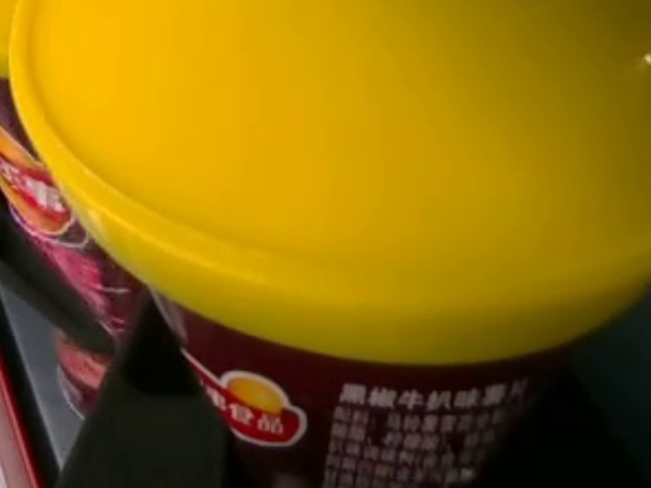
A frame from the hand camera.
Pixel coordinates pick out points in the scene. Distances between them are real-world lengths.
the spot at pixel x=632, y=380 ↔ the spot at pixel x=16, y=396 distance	26.9 centimeters.
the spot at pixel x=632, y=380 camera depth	31.0 centimeters.
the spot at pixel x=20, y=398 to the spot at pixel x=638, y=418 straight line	26.6 centimeters.
